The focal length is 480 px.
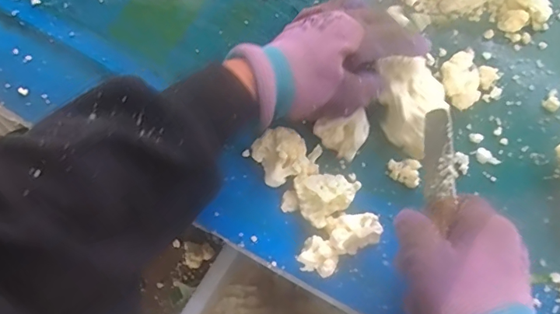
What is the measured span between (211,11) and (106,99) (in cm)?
16.0

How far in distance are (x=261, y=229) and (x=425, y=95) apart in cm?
17.0

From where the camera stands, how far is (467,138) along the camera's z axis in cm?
39.4

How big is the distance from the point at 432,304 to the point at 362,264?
0.113 meters

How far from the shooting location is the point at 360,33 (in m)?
0.335

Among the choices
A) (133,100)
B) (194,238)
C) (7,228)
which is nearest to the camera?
(7,228)

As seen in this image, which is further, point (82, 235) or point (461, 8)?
point (461, 8)

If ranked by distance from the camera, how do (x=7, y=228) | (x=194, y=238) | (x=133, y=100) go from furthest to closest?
(x=194, y=238) → (x=133, y=100) → (x=7, y=228)

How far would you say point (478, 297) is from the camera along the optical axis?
25.3 centimetres

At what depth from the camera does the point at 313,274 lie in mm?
376

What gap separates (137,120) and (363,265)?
0.203 metres

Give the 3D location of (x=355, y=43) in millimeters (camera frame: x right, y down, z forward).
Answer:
(53, -79, 332)

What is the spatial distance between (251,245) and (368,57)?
0.172 metres

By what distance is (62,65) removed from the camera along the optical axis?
40.9 cm

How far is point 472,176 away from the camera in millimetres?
384

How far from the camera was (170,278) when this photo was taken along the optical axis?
0.717 metres

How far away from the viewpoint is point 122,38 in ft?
1.356

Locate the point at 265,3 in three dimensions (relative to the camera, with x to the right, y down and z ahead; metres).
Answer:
(-0.013, -0.139, 0.432)

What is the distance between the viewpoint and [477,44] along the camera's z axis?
415 millimetres

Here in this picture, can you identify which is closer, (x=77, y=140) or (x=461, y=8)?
(x=77, y=140)

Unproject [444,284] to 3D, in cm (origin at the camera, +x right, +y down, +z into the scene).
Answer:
(9.1, 7.0, 26.3)

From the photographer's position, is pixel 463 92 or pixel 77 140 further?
pixel 463 92

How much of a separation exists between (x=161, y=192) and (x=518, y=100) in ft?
0.981
